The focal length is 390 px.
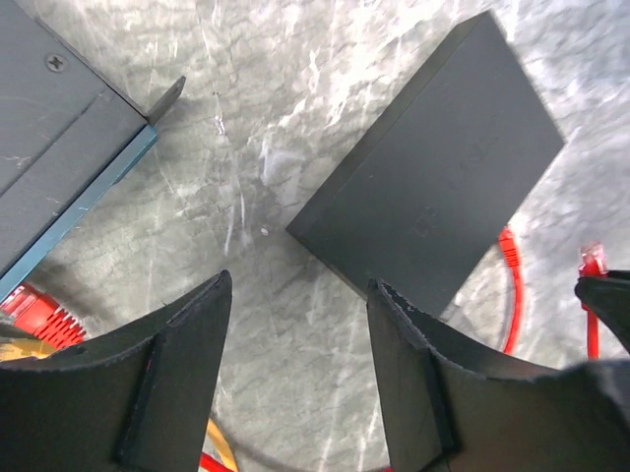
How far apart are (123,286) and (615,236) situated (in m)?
0.369

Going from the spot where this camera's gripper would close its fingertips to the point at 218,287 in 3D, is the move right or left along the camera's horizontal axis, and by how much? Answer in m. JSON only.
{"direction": "left", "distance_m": 0.027}

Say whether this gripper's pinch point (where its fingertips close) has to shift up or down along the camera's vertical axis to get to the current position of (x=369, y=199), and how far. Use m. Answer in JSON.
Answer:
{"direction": "up", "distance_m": 0.037}

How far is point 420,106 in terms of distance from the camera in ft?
0.639

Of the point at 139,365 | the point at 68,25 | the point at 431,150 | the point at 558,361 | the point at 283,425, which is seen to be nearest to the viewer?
the point at 139,365

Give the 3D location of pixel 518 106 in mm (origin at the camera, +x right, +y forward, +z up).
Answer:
(118, 220, 76)

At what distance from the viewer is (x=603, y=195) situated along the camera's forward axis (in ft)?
0.998

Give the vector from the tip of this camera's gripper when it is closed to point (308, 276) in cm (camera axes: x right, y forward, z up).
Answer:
(0.3, 6.4, -0.3)

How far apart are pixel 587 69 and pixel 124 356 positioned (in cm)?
34.1

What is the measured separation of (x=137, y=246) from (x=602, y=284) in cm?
24.9

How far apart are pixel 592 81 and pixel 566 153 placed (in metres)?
0.056

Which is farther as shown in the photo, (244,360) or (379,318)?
(244,360)

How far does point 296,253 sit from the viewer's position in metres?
0.208

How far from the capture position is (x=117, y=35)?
0.161 meters

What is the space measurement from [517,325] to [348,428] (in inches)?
5.54

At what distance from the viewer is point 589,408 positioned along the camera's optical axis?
0.115ft

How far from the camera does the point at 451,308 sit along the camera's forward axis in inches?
10.16

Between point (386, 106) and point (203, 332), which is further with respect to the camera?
point (386, 106)

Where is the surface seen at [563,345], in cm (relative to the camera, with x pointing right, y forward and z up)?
(20.5, 31.3, -8.8)

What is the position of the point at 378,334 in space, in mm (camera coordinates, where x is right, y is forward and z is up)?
(21, 127, -32)

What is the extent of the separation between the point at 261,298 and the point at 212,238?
0.136 ft

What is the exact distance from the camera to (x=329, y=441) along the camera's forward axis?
23.6 cm

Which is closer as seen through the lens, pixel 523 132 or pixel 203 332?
pixel 203 332

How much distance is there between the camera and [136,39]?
164 millimetres

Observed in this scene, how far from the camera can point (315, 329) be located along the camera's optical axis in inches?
8.67

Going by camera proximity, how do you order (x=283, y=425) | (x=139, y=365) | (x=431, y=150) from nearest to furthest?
(x=139, y=365) < (x=431, y=150) < (x=283, y=425)

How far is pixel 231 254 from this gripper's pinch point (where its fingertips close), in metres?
0.058
